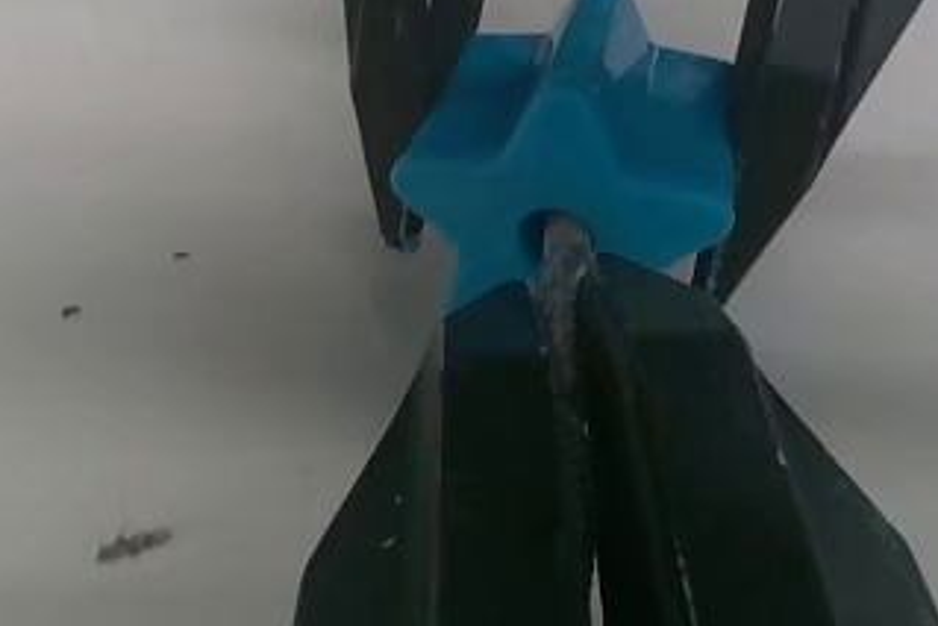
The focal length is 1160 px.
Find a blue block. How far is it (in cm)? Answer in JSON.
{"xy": [580, 148], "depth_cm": 10.9}
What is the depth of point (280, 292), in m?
0.143
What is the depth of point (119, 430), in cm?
12.9
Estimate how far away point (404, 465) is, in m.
0.073
